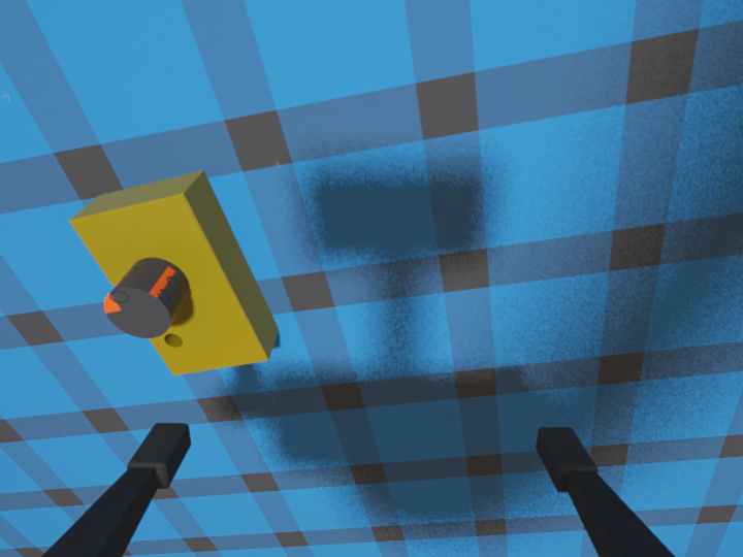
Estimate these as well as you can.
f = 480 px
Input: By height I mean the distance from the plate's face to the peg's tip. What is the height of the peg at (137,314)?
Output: 1.5 cm
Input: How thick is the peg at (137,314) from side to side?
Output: 1.7 cm
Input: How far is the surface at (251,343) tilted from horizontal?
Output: 1 degree
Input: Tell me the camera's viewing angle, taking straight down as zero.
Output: 35 degrees
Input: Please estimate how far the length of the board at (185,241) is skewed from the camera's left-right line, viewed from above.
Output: 76 degrees
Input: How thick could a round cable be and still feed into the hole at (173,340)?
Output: 0.6 cm
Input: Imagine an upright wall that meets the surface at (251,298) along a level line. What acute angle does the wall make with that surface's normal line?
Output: 90 degrees
